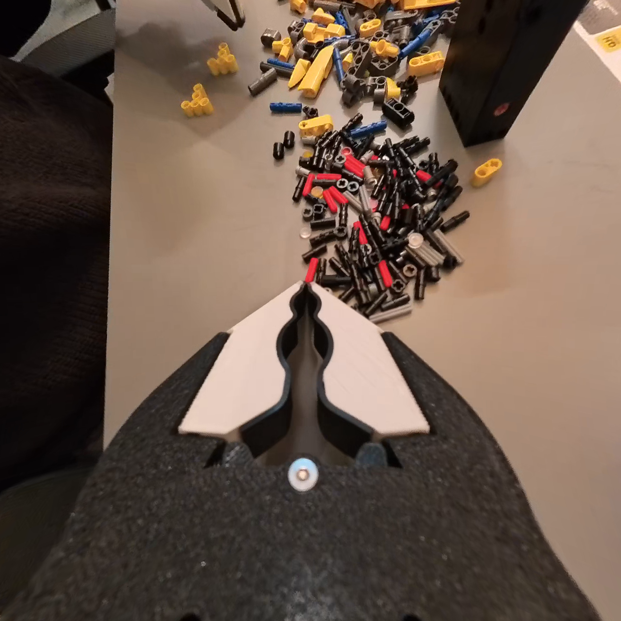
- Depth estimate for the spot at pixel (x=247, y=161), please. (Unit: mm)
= 190
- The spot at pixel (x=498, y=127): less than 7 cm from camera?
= No.
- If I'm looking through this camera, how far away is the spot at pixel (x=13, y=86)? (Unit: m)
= 0.199
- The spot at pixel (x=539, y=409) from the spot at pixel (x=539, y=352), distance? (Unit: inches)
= 1.1
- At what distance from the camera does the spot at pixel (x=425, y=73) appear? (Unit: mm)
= 182
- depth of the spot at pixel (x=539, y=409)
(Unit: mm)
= 121
